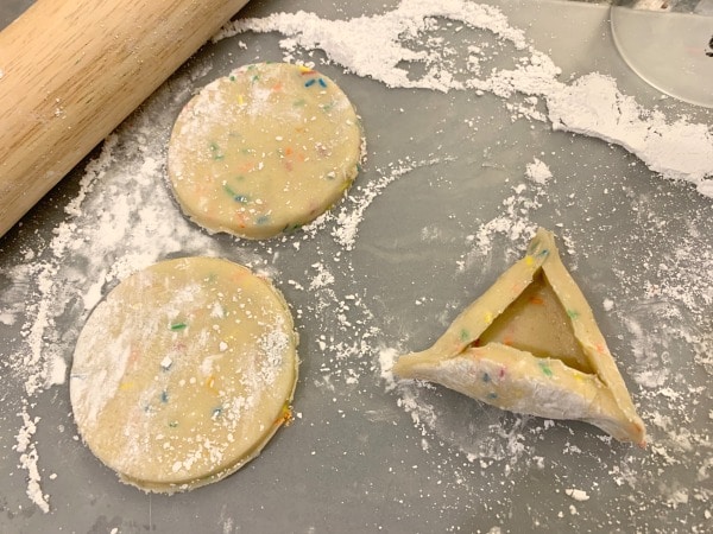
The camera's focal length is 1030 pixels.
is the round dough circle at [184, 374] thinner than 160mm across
yes

